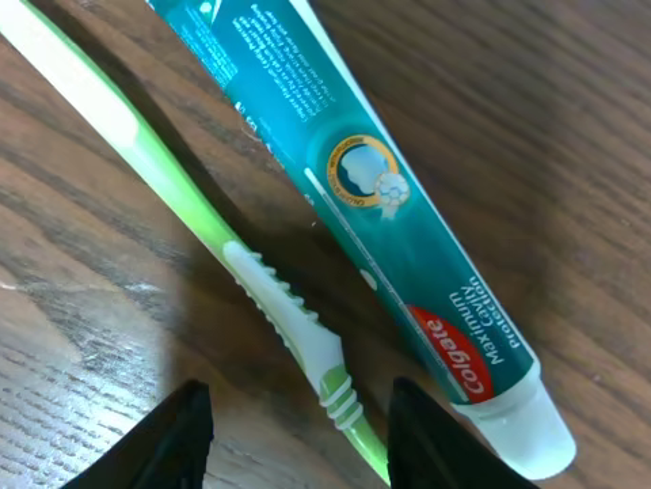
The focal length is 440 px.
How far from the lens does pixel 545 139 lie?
4.81 inches

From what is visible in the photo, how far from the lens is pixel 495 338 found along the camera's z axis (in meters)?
0.10

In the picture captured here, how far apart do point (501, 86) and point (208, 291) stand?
0.09m

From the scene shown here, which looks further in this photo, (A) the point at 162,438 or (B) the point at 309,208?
(B) the point at 309,208

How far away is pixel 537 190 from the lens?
12.2 centimetres

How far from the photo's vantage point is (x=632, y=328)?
126mm

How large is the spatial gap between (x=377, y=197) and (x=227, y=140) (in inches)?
1.60

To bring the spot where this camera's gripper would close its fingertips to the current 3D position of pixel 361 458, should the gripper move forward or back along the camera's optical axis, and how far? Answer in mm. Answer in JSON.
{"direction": "forward", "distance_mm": 19}

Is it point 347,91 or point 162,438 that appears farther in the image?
point 347,91

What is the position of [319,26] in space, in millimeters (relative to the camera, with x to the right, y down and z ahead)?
(-2, -50, 101)

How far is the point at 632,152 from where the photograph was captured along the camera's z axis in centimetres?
12.6

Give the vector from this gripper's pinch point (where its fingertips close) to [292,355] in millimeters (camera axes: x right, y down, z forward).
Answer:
(1, -6, 16)

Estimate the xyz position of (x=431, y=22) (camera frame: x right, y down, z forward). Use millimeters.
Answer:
(27, -58, 117)

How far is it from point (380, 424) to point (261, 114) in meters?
0.08

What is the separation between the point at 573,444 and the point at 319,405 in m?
0.06

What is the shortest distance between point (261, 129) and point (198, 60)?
0.088 ft

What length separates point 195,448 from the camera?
0.08 meters

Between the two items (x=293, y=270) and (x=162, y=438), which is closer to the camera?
(x=162, y=438)

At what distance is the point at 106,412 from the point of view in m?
0.10

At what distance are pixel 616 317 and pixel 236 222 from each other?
10.5cm

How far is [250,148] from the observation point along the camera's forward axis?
0.356 feet

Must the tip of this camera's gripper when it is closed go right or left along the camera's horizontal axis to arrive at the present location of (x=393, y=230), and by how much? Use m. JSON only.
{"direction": "right", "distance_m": 0.023}

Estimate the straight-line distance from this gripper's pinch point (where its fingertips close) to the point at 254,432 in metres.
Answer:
0.02

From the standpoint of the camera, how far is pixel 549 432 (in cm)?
10.1

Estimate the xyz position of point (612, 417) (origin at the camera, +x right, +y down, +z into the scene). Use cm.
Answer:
(7.7, 4.7, 12.5)
